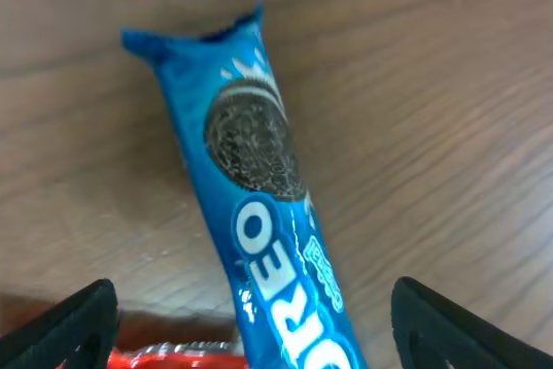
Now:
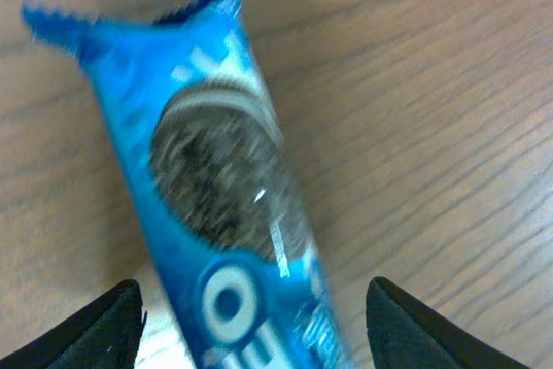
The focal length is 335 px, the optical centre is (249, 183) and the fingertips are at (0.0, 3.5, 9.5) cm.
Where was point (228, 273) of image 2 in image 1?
[254, 206]
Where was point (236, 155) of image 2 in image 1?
[260, 128]
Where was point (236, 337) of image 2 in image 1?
[257, 250]
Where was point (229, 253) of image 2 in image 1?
[254, 192]
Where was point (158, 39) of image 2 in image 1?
[209, 51]
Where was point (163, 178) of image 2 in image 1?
[212, 142]
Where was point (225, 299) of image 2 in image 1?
[250, 224]
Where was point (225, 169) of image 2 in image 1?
[251, 136]
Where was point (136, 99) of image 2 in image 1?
[194, 89]
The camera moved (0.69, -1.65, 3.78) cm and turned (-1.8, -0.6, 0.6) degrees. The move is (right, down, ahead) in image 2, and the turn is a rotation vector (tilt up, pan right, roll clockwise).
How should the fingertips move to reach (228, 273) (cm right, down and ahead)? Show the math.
In image 1: (254, 206)
Lens distortion: small
With the camera's turn undone = (254, 206) rotated by (1.8, 0.6, -0.6) degrees = (258, 195)
Parallax in y = 195 - 273 = -78 px
Pixels from centre = 195 - 183 = 12 px
Depth = (focal length * move down - pixels from centre * move ahead) / parallax = (335 * (-1.65) - 12 * 3.78) / (-78) = (-552.75 - 45.36) / (-78) = -598.11 / (-78) = 7.7 cm
Right of the camera = (x - centre x) * depth / focal length = (228 - 249) * 7.7 / 335 = -0.5 cm
Down from the camera = (y - centre y) * depth / focal length = (273 - 183) * 7.7 / 335 = 2.1 cm
Offset = (right, down, depth) - fingertips = (-0.5, 2.1, 7.7) - (0.0, 3.5, 9.5) = (-0.5, -1.4, -1.8) cm
Would closing now pinch that exact spot? no
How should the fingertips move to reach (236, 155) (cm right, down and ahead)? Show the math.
In image 1: (260, 128)
Lens distortion: small
With the camera's turn undone = (260, 128) rotated by (1.8, 0.6, -0.6) degrees = (263, 117)
Parallax in y = 117 - 155 = -38 px
Pixels from centre = 117 - 183 = -66 px
Depth = (focal length * move down - pixels from centre * move ahead) / parallax = (335 * (-1.65) - (-66) * 3.78) / (-38) = (-552.75 - (-249.48)) / (-38) = -303.27 / (-38) = 8.0 cm
Right of the camera = (x - centre x) * depth / focal length = (236 - 249) * 8.0 / 335 = -0.3 cm
Down from the camera = (y - centre y) * depth / focal length = (155 - 183) * 8.0 / 335 = -0.7 cm
Offset = (right, down, depth) - fingertips = (-0.3, -0.7, 8.0) - (0.0, 3.5, 9.5) = (-0.3, -4.2, -1.5) cm
Would closing now pinch that exact spot? no
